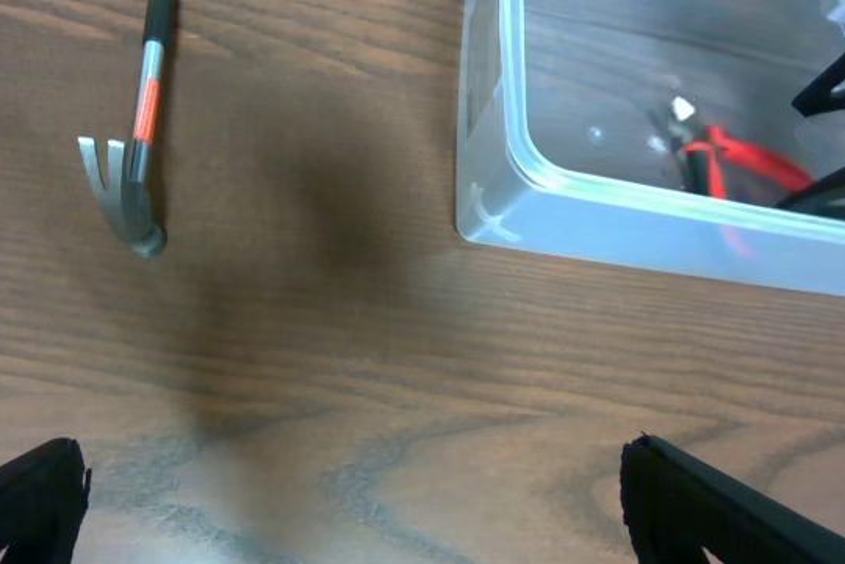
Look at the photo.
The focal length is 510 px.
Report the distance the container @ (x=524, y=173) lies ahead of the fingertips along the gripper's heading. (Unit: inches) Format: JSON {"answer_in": 4.1}
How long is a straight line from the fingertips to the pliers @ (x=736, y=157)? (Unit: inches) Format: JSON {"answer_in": 13.3}
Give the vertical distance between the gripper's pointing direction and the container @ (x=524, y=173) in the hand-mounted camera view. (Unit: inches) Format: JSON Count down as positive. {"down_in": -1.1}
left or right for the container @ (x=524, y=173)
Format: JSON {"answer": "right"}
